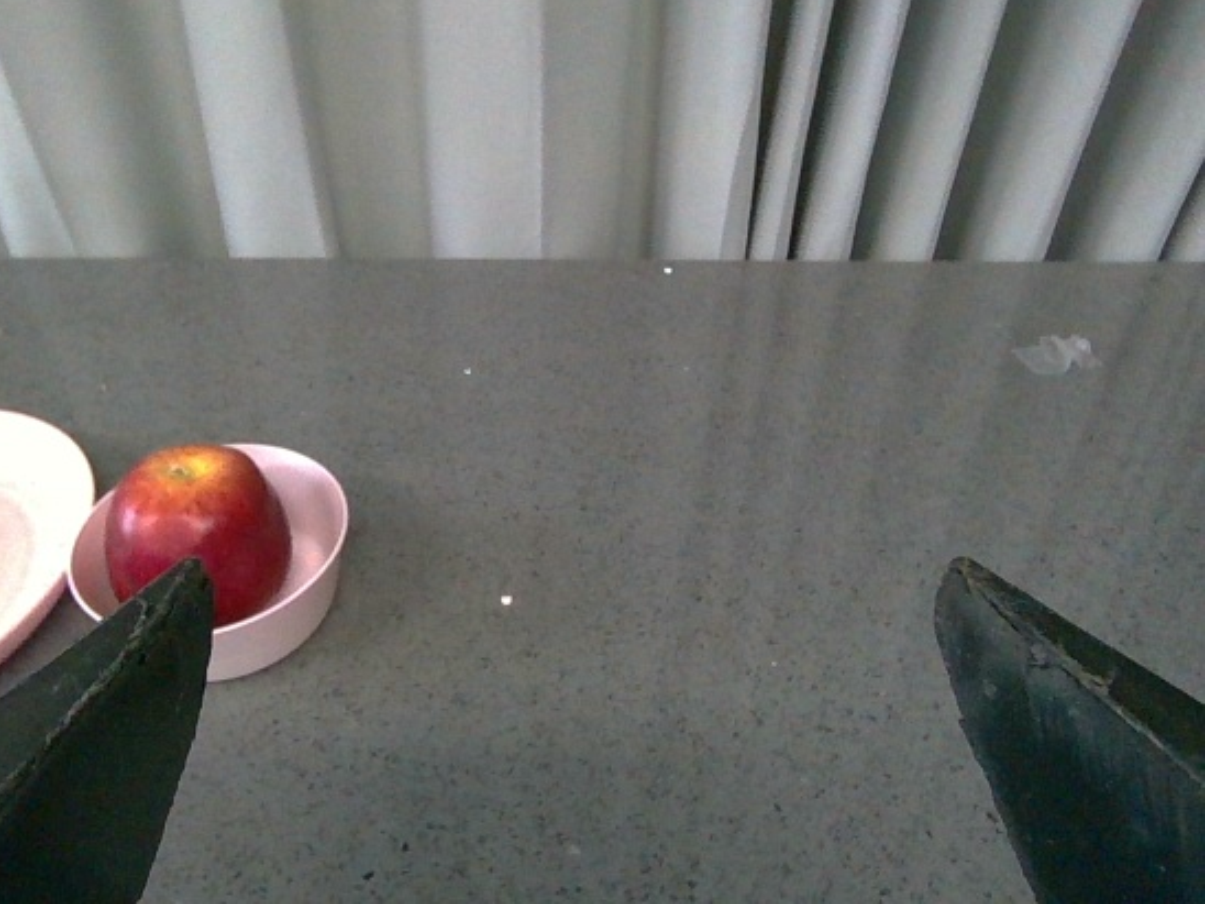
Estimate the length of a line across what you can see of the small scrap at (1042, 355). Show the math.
Actual size ≈ 5.5 cm
Edge pixels: (1014, 355), (1093, 355)
Size in the image = 1093 - 1014 = 79 px
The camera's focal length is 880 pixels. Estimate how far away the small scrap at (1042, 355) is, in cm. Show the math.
Distance = focal length * actual size / size in the image = 880 * 5.5 / 79 = 61.3 cm
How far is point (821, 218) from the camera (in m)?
0.689
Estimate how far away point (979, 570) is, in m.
0.095
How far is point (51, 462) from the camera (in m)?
0.468
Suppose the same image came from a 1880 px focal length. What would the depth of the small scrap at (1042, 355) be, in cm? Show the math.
Distance = focal length * actual size / size in the image = 1880 * 5.5 / 79 = 130.9 cm
